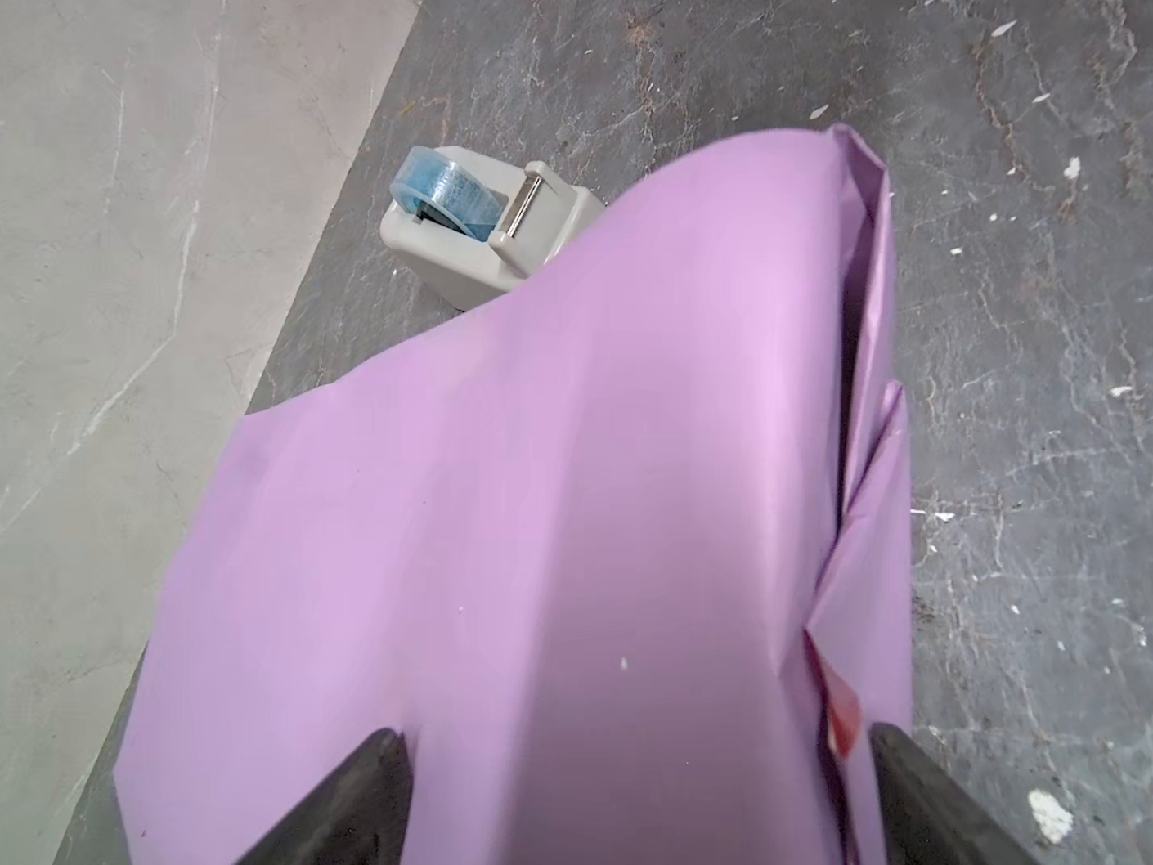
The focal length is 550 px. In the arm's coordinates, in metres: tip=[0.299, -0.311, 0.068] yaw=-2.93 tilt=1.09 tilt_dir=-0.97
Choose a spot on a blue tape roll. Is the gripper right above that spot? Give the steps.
Blue tape roll: at (437, 192)
Where the gripper would land: (631, 773)
Offset right in the picture ≈ -0.096 m
Offset up in the picture ≈ 0.205 m
Picture right, in the arm's axes = (cos(yaw), sin(yaw)) = (cos(-2.93), sin(-2.93)) = (-0.978, -0.210)
Picture up, in the arm's axes = (-sin(yaw), cos(yaw)) = (0.210, -0.978)
Move = offset right × picture right + offset up × picture up = -0.096 × (-0.978, -0.210) + 0.205 × (0.210, -0.978) = (0.137, -0.180) m
Goal = tip + move = (0.299, -0.311) + (0.137, -0.180) = (0.436, -0.491) m
Length of the move = √(0.137² + (-0.180)²) = 0.226 m
Lined up (within 0.02 m)? 0.226 ≥ 0.02, so no
